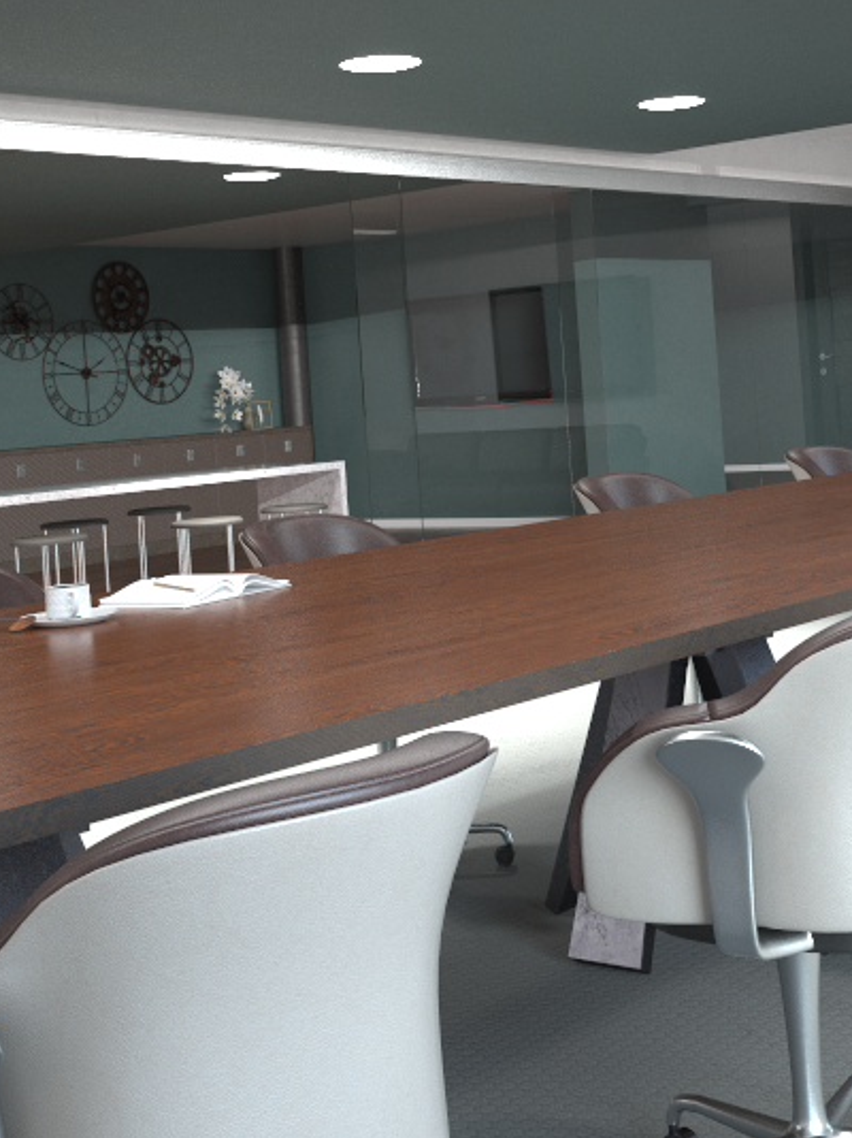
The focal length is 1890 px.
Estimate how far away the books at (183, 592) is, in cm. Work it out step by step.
Edges: (111, 593), (289, 587)
Real size ≈ 29.4 cm
Apparent size = √((289 - 111)² + (593 - 587)²) = 178 px
Depth = focal length × real size / apparent size = 1890 × 29.4 / 178 = 312.2 cm
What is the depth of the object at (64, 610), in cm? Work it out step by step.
Edges: (20, 619), (116, 612)
Real size ≈ 14.6 cm
Apparent size = √((116 - 20)² + (619 - 612)²) = 96 px
Depth = focal length × real size / apparent size = 1890 × 14.6 / 96 = 287.4 cm
